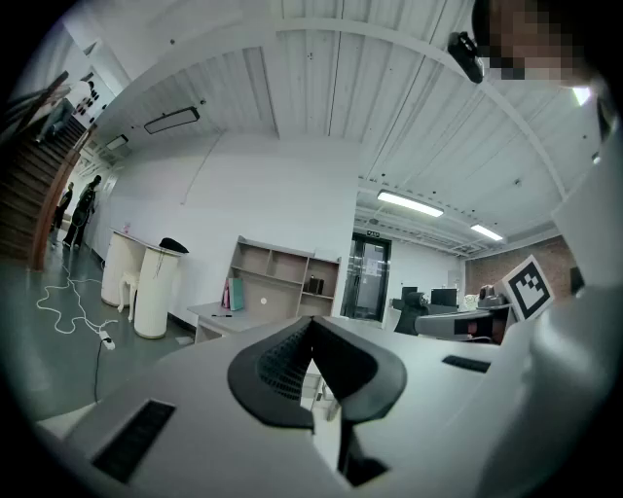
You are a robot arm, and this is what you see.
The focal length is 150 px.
How far away does point (x=294, y=276) sit from the point where this was shot, in feet? Reply in plain English. Measured from the camera, point (x=294, y=276) is 4 feet away.
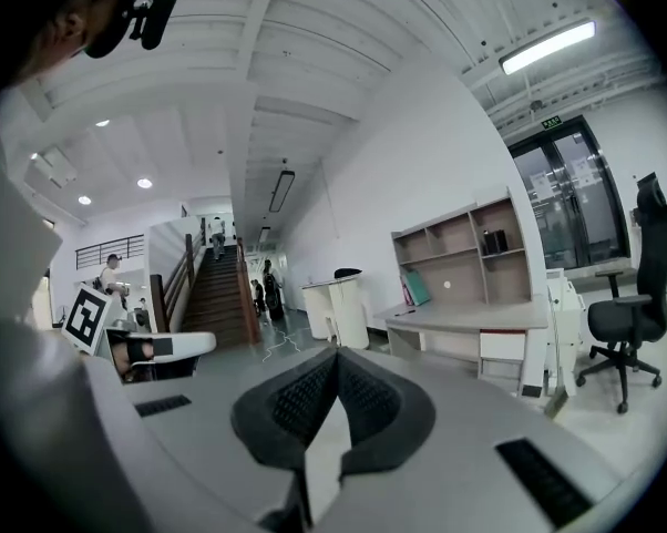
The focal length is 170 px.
How far away does point (x=397, y=336) sit from the point where this was shot, in feet? Reply in plain English. Measured from the camera, point (x=397, y=336) is 4 feet away.
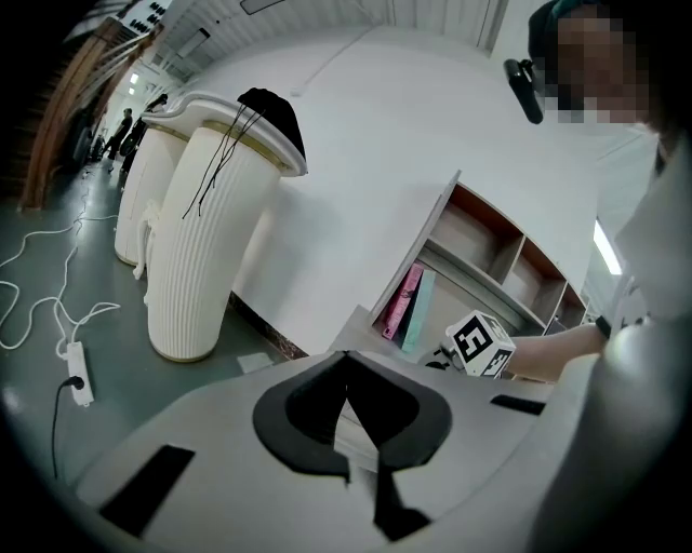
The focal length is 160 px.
How far away does point (x=320, y=253) sit from the point where this was shot, in feet? Reply in plain English. Measured from the camera, point (x=320, y=253) is 2 feet away.
